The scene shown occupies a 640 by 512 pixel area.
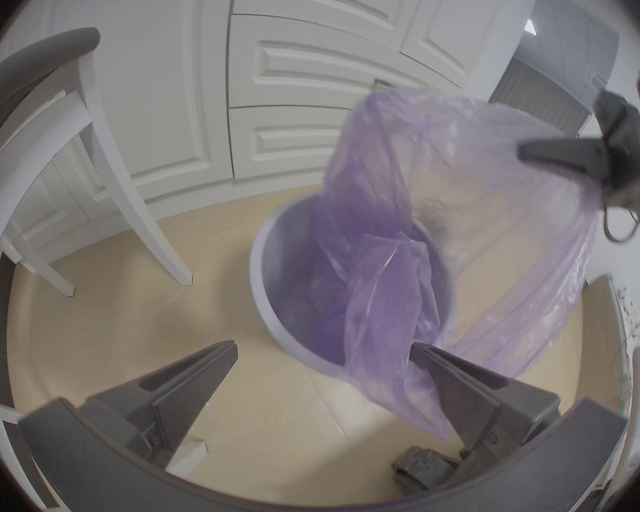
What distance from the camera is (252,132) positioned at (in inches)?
14.53

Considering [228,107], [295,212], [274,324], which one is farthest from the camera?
[228,107]

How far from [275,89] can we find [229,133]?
0.439ft

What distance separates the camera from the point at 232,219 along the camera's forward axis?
1.581 feet

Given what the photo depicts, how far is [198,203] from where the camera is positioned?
1.505 ft

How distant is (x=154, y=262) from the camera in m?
0.37

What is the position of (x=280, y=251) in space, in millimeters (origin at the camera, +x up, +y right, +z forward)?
(5, -48, 233)

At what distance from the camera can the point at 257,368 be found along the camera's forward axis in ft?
1.02

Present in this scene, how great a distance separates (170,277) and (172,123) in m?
0.33

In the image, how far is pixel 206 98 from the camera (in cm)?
26.2

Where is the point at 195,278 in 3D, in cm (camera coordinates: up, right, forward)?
(-5.1, -27.6, 37.8)

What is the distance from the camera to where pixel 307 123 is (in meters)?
0.41

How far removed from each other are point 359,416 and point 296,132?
63.4 cm

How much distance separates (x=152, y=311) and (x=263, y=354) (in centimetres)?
25.4

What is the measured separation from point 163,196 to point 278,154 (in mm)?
314

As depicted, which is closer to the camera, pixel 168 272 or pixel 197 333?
pixel 197 333

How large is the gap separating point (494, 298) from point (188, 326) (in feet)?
2.91

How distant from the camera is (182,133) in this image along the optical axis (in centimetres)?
29.3

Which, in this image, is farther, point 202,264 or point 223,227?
point 223,227

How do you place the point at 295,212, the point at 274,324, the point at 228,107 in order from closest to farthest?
the point at 274,324, the point at 295,212, the point at 228,107

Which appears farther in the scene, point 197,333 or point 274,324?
point 197,333

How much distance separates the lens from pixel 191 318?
1.095ft

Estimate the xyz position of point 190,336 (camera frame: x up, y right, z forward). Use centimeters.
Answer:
(-15.7, -25.2, 31.4)
